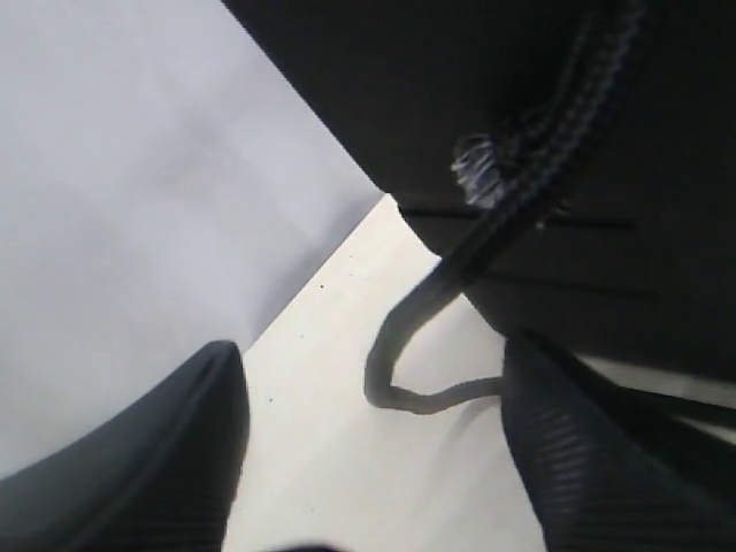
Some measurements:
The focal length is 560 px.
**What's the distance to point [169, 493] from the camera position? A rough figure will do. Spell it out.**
eight centimetres

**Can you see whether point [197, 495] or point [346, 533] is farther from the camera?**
point [346, 533]

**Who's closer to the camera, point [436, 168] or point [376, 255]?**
point [436, 168]

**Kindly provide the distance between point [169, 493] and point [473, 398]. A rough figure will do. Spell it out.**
eighteen centimetres

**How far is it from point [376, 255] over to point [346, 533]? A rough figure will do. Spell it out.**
fifteen centimetres

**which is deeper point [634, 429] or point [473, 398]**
point [473, 398]

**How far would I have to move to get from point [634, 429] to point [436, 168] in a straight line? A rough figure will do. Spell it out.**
nine centimetres

